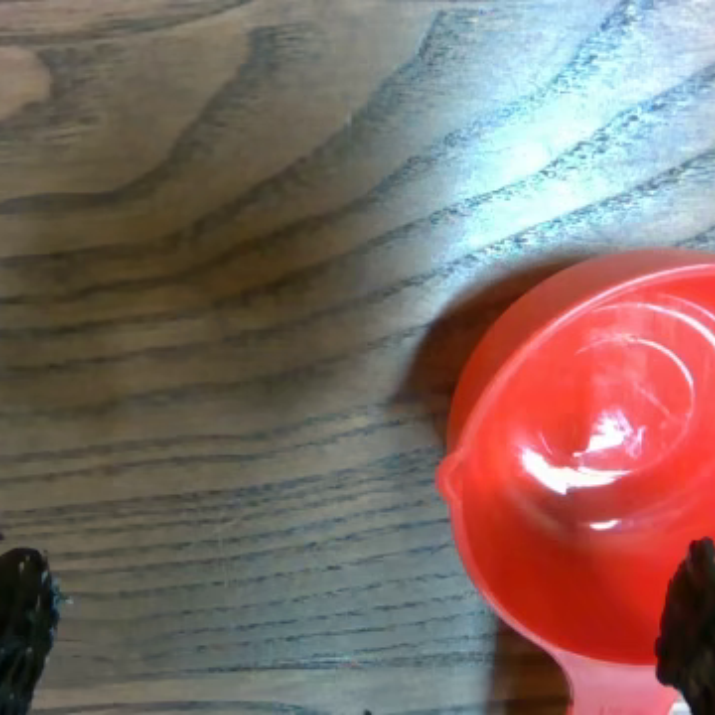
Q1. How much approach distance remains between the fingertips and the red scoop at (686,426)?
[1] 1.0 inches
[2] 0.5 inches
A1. [1]

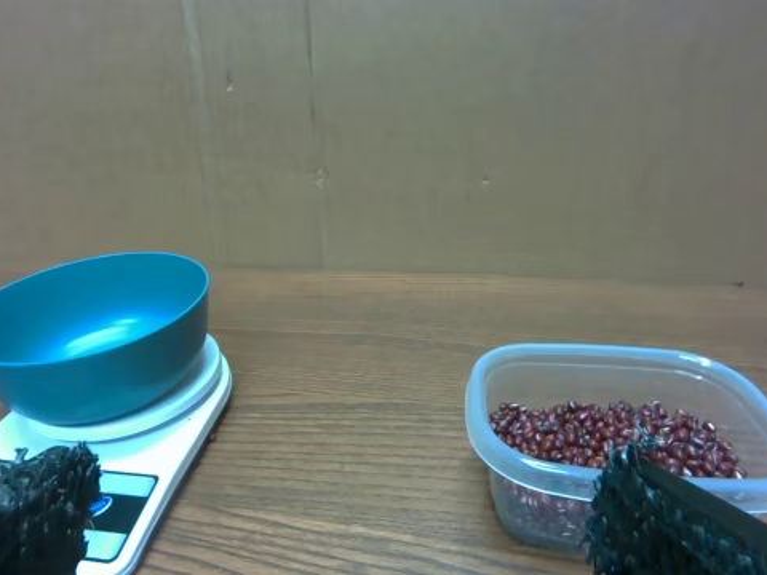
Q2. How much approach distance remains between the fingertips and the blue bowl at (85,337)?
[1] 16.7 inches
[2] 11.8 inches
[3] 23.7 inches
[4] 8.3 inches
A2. [2]

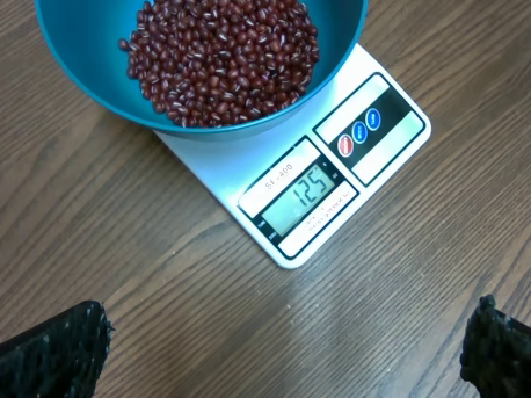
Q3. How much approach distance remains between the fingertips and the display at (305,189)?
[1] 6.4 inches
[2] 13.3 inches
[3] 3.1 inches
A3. [1]

